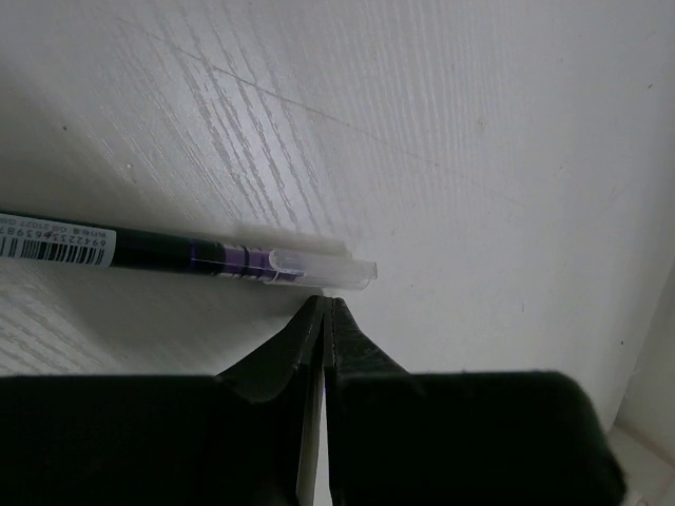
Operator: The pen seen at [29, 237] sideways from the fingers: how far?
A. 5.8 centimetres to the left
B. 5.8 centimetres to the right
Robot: A.
